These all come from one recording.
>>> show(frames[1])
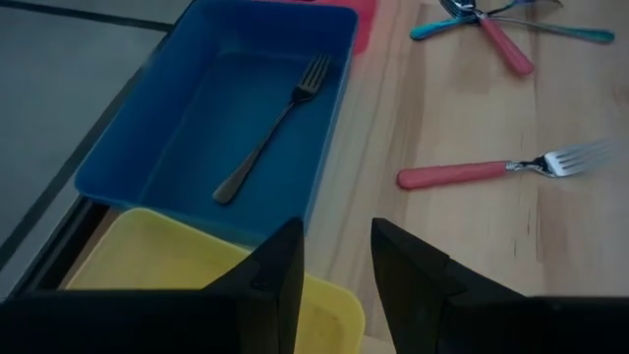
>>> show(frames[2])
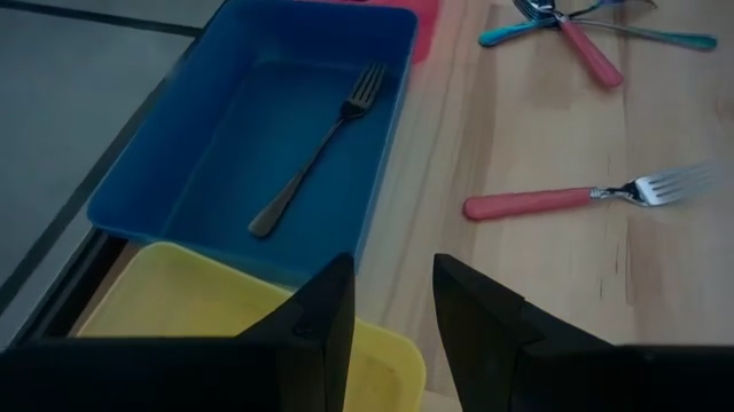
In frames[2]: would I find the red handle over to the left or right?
right
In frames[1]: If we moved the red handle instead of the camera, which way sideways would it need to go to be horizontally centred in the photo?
left
